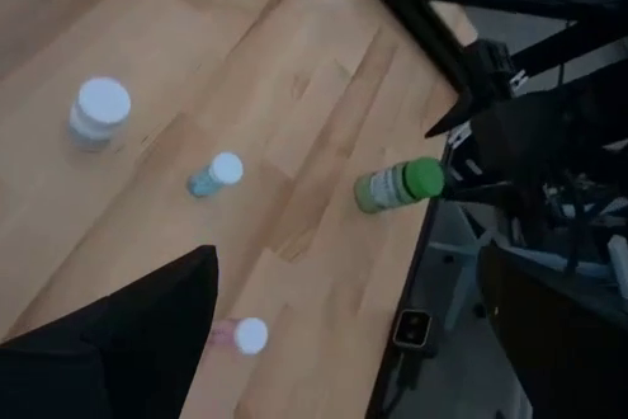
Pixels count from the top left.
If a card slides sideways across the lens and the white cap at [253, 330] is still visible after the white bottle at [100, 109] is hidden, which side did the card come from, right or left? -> Left
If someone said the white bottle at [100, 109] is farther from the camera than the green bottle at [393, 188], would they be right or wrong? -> Wrong
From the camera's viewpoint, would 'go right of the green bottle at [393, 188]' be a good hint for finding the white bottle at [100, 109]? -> No
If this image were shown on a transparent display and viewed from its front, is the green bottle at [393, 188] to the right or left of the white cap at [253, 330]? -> Right
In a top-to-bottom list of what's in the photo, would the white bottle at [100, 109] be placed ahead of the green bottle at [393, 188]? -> Yes
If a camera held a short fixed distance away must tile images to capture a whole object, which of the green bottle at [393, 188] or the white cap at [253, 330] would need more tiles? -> The green bottle
